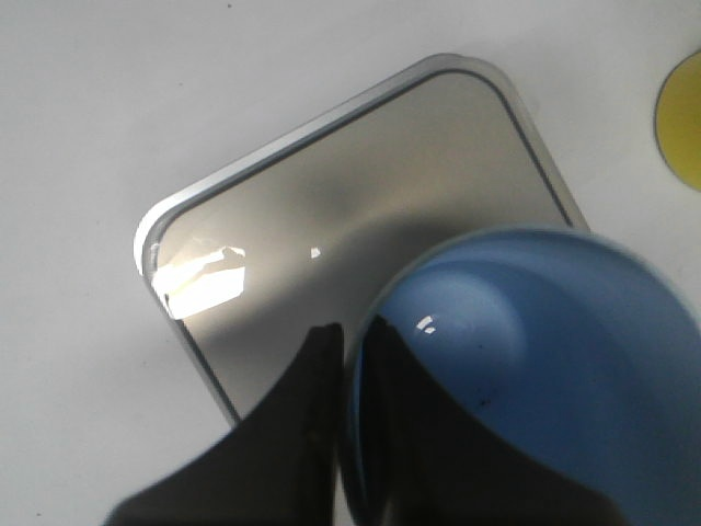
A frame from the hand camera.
Between the spot at (326, 122) and the spot at (673, 332), the lens is nearest to the spot at (673, 332).
The z-distance from the camera to the spot at (125, 48) is 200 millimetres.
The distance between the camera and the spot at (342, 181) comes out to 174 millimetres.
From the viewpoint of this photo, the spot at (576, 449) is 158 millimetres away.
From the viewpoint of this photo, the spot at (66, 326) is 199 millimetres away.
The range from the camera to the spot at (629, 44) is 227 millimetres.
